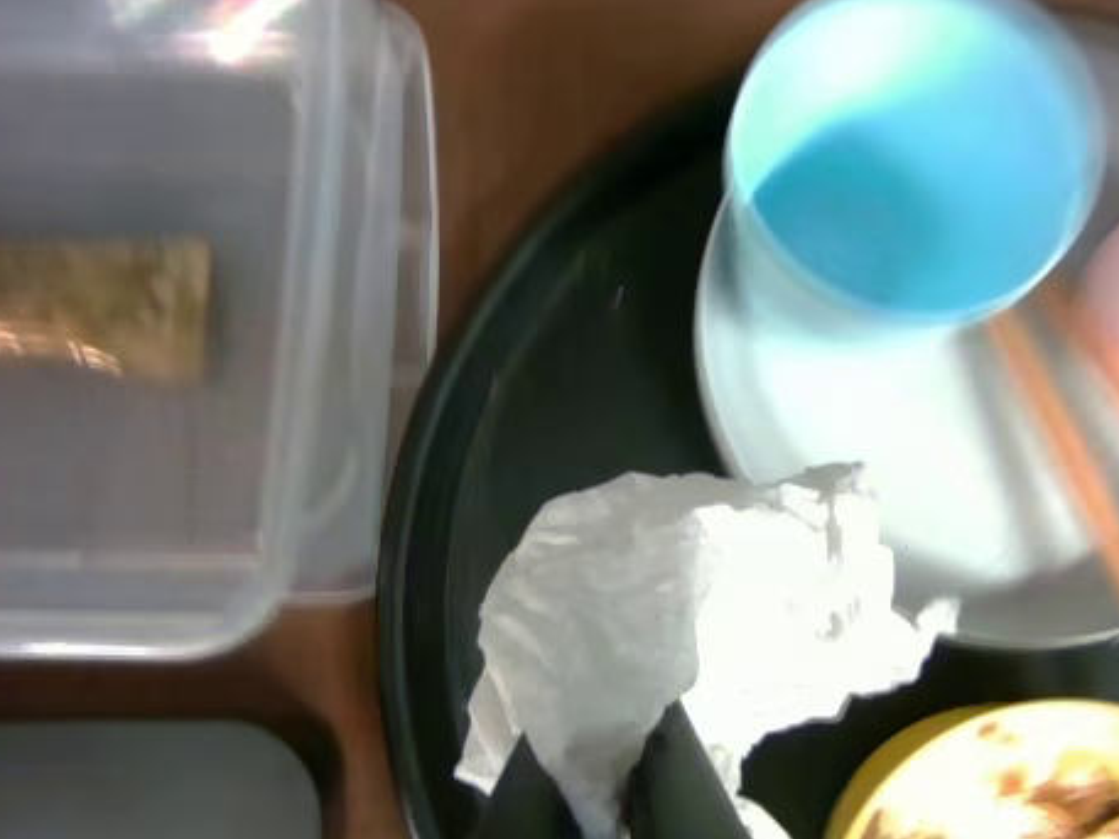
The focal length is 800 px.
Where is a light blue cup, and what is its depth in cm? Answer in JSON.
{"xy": [919, 138], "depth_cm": 20.1}
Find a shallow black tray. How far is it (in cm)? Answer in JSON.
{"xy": [558, 408], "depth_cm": 25.1}
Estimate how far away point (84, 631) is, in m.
0.245
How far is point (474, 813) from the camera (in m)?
0.235
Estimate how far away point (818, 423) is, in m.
0.247
